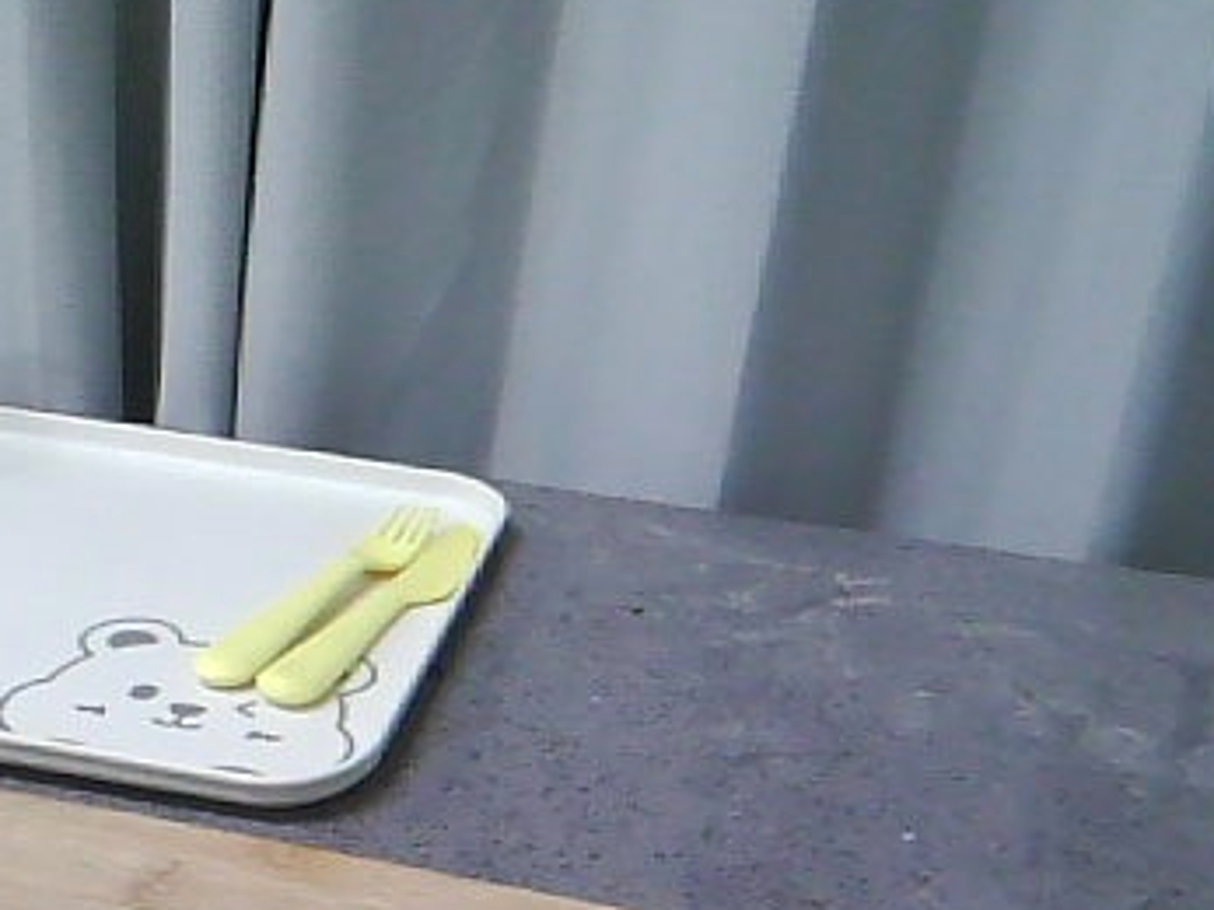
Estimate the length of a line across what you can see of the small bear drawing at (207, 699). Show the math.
Actual size ~ 10.0 cm
Opposite edges: (55, 671), (347, 726)
Size in the image = sqrt((347 - 55)**2 + (726 - 671)**2) = 297 px
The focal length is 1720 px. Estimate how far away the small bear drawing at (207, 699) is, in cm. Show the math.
Depth = focal length * actual size / size in the image = 1720 * 10.0 / 297 = 57.9 cm
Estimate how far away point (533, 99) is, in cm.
73.4
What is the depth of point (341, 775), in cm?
51.0
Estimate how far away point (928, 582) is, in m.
0.70
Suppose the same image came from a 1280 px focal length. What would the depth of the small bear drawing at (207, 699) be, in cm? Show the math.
Depth = focal length * actual size / size in the image = 1280 * 10.0 / 297 = 43.1 cm
